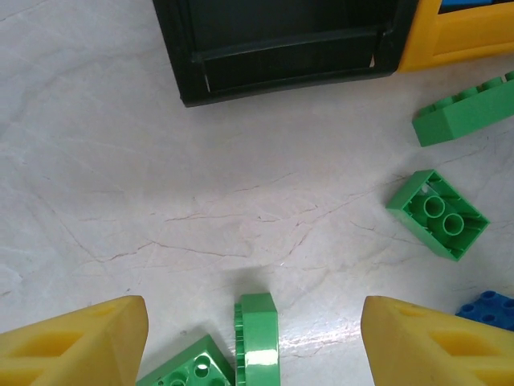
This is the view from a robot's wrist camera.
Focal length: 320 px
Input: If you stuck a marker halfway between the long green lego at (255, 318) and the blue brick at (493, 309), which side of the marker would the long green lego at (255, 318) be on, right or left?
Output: left
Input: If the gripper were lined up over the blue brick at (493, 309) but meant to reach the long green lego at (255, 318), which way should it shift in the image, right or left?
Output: left
